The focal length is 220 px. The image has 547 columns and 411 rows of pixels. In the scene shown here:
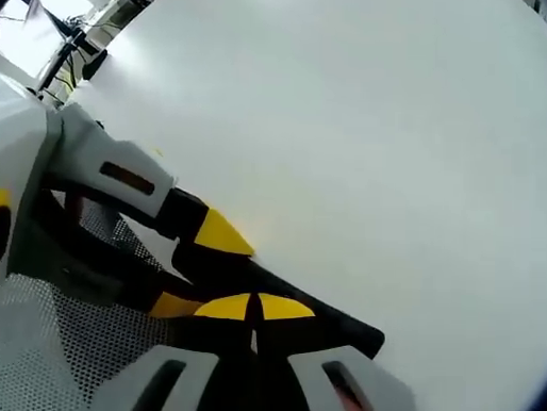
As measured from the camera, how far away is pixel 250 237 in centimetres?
15.2

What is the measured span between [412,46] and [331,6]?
11.7cm

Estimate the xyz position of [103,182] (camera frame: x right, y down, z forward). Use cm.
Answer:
(-6.9, -0.9, 7.3)

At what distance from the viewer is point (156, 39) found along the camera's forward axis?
28.2cm

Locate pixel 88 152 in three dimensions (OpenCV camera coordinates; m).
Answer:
(-0.074, -0.020, 0.066)

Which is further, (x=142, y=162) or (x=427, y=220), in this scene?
(x=427, y=220)

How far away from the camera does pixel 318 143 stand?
0.511 ft

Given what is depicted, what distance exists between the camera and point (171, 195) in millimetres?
98

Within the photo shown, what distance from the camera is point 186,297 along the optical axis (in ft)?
0.396

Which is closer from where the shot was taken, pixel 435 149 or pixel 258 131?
pixel 435 149

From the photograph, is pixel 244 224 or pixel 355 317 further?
pixel 244 224

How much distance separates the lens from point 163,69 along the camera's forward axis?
0.785ft

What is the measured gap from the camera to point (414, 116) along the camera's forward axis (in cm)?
13.9

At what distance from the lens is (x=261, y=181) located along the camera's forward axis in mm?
160

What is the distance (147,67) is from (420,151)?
1.204 ft

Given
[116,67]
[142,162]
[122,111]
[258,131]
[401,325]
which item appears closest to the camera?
[142,162]

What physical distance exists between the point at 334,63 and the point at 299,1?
15.1 centimetres

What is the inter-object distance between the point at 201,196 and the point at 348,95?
14.3cm

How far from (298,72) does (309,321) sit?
190mm

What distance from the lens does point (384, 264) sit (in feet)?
0.412

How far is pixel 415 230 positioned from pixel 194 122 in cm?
20.4

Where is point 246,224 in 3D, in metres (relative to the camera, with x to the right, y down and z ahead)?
(-0.019, 0.013, 0.155)

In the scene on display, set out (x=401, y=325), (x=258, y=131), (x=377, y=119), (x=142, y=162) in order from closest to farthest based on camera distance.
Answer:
(x=142, y=162), (x=401, y=325), (x=377, y=119), (x=258, y=131)
